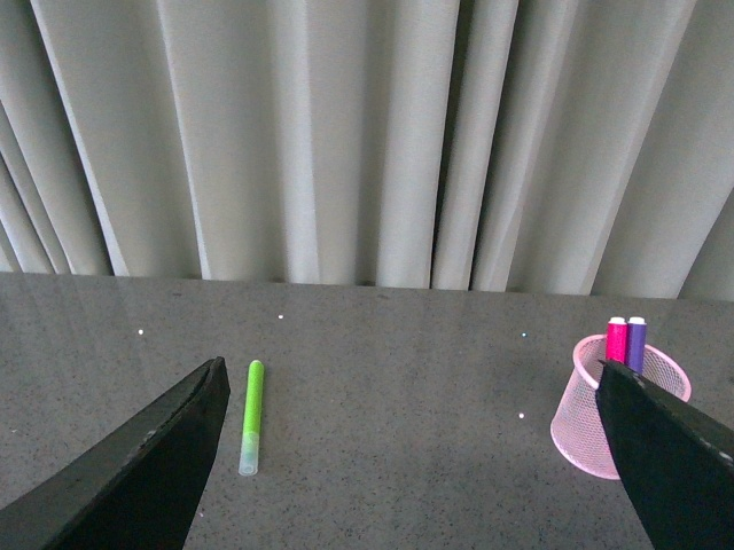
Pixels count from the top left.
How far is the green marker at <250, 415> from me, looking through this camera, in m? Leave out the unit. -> 0.433
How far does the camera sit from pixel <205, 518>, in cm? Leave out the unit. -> 35.5
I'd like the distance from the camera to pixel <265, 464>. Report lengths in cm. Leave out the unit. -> 40.0
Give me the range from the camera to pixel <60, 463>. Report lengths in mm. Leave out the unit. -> 393
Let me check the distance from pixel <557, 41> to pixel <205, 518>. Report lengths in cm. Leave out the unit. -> 55.9
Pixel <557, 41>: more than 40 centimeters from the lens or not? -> yes
